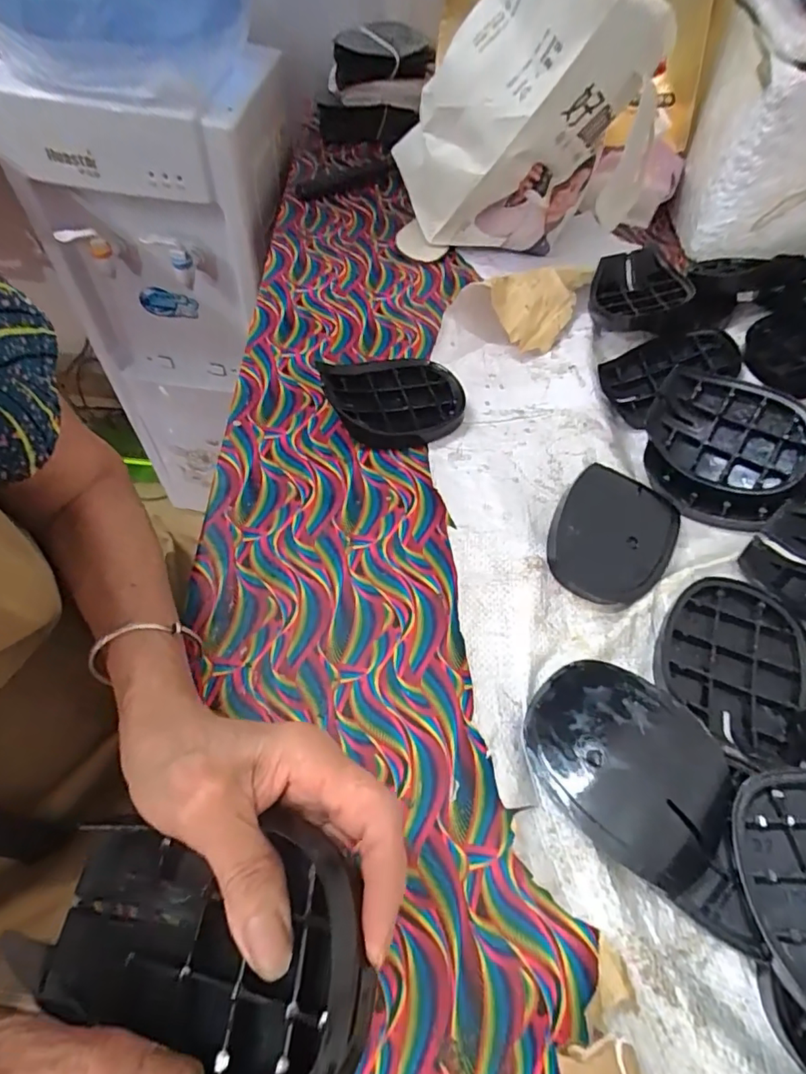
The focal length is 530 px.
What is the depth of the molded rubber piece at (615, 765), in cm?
30.6
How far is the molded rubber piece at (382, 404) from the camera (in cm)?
45.6
